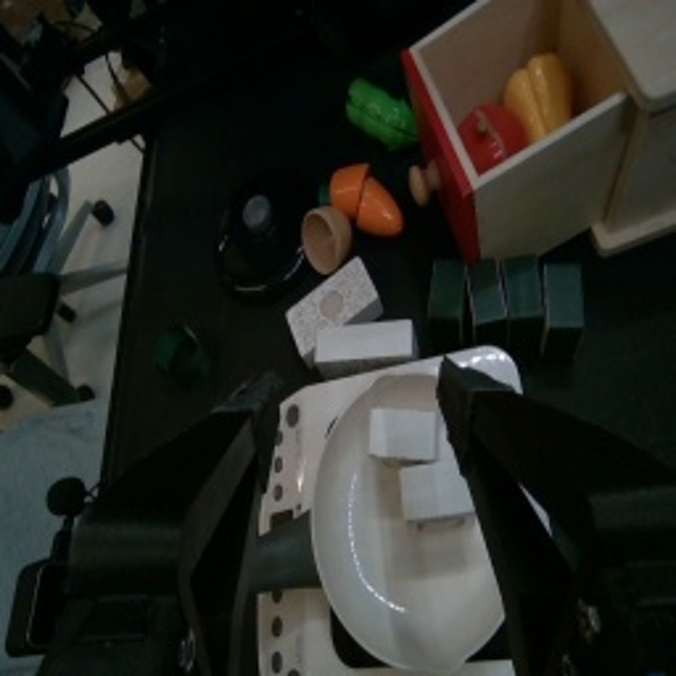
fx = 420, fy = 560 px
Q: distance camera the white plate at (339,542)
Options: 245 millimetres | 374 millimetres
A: 245 millimetres
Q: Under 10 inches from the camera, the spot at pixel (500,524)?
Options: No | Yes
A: Yes
